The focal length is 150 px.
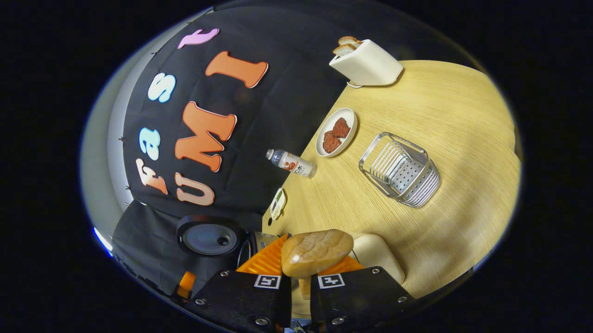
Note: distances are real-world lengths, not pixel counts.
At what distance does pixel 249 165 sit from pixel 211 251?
20.37 inches

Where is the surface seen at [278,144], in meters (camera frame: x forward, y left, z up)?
(0.716, 0.096, 0.135)

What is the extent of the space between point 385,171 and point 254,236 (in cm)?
38.4

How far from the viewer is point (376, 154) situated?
1.006 ft

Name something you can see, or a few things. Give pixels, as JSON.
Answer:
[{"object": "wire holder", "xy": [400, 172]}, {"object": "tabletop", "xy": [463, 138]}]

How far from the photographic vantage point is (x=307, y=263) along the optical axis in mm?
70

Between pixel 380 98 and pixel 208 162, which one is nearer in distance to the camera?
pixel 380 98

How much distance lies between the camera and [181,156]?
0.637 m

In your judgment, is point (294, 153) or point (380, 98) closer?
point (380, 98)

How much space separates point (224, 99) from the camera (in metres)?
0.549

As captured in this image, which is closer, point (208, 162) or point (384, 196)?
point (384, 196)

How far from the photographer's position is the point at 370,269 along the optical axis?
65mm

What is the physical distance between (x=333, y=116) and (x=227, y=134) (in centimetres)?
49.6

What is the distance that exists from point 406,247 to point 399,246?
0.56 inches

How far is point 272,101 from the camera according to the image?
595 mm

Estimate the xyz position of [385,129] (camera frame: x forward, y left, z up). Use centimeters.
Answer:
(29.9, -21.1, 10.7)

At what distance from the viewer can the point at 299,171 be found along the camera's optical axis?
51.5 centimetres

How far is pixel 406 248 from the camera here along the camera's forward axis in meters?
0.153
